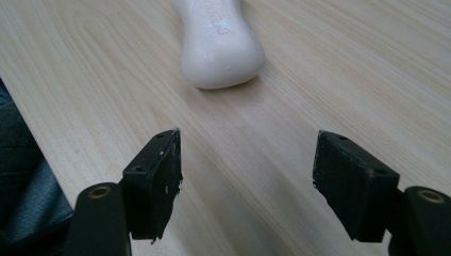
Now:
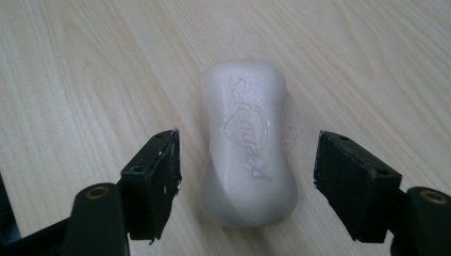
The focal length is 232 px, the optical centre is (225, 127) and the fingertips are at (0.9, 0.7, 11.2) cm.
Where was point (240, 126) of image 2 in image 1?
[204, 5]
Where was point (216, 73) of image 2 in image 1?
out of view
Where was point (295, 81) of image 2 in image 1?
out of view
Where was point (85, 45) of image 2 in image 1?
[73, 1]
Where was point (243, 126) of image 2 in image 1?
[206, 4]
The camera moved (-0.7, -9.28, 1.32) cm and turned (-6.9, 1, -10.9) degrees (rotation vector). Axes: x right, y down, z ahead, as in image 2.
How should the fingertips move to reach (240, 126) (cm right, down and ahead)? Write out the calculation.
In image 1: (204, 5)
Lens distortion: small
With the camera's turn undone = (204, 5) rotated by (6.9, -1, 10.9) degrees = (226, -36)
Shift in y = -36 - 126 = -162 px
Pixels from centre = -36 - 127 = -163 px
Depth = (focal length * move down - pixels from centre * move ahead) / shift = (232 * (-9.28) - (-163) * 1.32) / (-162) = (-2152.96 - (-215.16)) / (-162) = -1937.8 / (-162) = 12.0 cm
Right of the camera = (x - centre x) * depth / focal length = (240 - 225) * 12.0 / 232 = 0.8 cm
Down from the camera = (y - centre y) * depth / focal length = (126 - 127) * 12.0 / 232 = -0.1 cm
From the fingertips = (right, down, depth) - fingertips = (0.8, -0.1, 12.0) - (0.9, 0.7, 11.2) = (-0.1, -0.8, 0.8) cm
Between the fingers? maybe
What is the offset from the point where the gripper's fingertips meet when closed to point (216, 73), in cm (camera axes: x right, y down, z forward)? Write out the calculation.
In image 1: out of view, so can't triangulate
Estimated depth: about 12.9 cm
Right of the camera = (x - centre x) * depth / focal length = (216 - 225) * 12.9 / 232 = -0.5 cm
Down from the camera = (y - centre y) * depth / focal length = (73 - 127) * 12.9 / 232 = -3.0 cm
From the fingertips = (right, down, depth) - fingertips = (-0.5, -3.0, 12.9) - (0.9, 0.7, 11.2) = (-1.4, -3.7, 1.7) cm
Between the fingers? no
